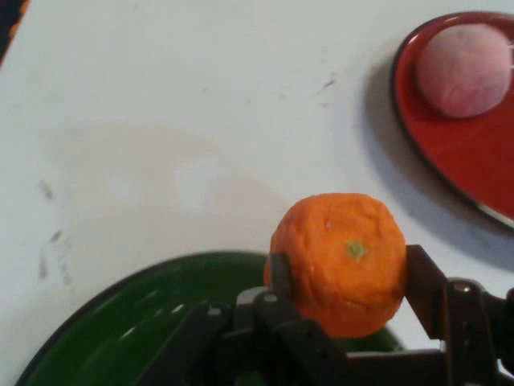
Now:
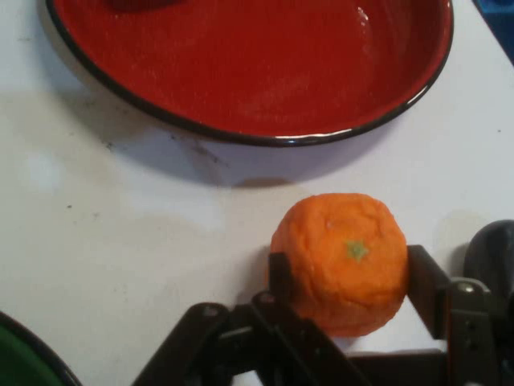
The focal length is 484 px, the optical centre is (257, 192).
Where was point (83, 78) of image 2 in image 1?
[394, 160]
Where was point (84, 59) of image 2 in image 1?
[418, 150]
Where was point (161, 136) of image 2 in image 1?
[446, 213]
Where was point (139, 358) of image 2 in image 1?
hidden
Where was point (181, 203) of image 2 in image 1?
[460, 266]
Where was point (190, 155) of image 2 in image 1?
[467, 233]
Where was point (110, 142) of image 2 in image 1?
[411, 209]
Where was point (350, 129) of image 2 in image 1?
out of view
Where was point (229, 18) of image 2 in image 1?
[498, 139]
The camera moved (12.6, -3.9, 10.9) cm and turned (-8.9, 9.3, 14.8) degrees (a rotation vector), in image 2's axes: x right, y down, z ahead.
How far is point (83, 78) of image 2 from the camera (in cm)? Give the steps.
Same point in image 1: (394, 160)
Lens distortion: small
Corrected for the turn = (394, 160) rotated by (8.9, -9.3, -14.8) degrees = (293, 62)
Parallax in x = 293 - 83 = 210 px
Pixels from centre = 293 - 257 = 36 px
Depth = (focal length * move right - pixels from centre * move ahead) / parallax = (484 * 12.6 - 36 * 10.9) / 210 = (6098.4 - 392.4) / 210 = 5706 / 210 = 27.2 cm
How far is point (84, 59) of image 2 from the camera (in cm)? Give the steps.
Same point in image 1: (418, 150)
Lens distortion: small
Corrected for the turn = (418, 150) rotated by (8.9, -9.3, -14.8) degrees = (313, 46)
Parallax in x = 313 - 84 = 229 px
Pixels from centre = 313 - 257 = 56 px
Depth = (focal length * move right - pixels from centre * move ahead) / parallax = (484 * 12.6 - 56 * 10.9) / 229 = (6098.4 - 610.4) / 229 = 5488 / 229 = 24.0 cm
